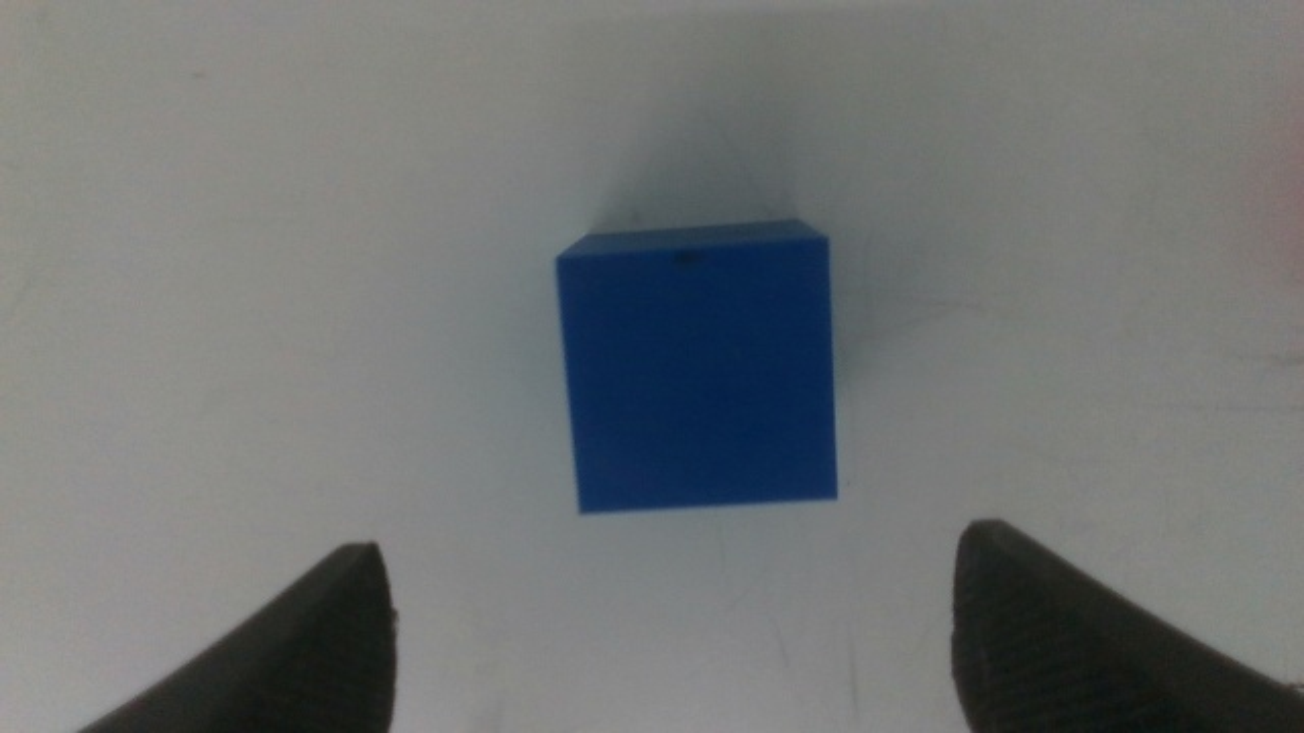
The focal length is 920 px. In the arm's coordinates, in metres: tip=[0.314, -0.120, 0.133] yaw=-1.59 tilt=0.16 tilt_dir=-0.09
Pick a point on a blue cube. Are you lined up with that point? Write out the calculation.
Blue cube: pixel (697, 367)
Spot straight below the gripper: (670, 474)
Error right in the picture ≈ 0.006 m
Error up in the picture ≈ 0.020 m
Picture right, in the arm's axes = (cos(yaw), sin(yaw)) = (cos(-1.59), sin(-1.59)) = (-0.019, -1.000)
Picture up, in the arm's axes = (-sin(yaw), cos(yaw)) = (1.000, -0.019)
Move = error right · picture right + error up · picture up = 0.006 · (-0.019, -1.000) + 0.020 · (1.000, -0.019) = (0.020, -0.006) m
Goal = tip + move = (0.314, -0.120) + (0.020, -0.006) = (0.334, -0.126) m
Length of the move = √(0.020² + (-0.006)²) = 0.021 m
Lined up (within 0.02 m)? 0.021 ≥ 0.02, so no
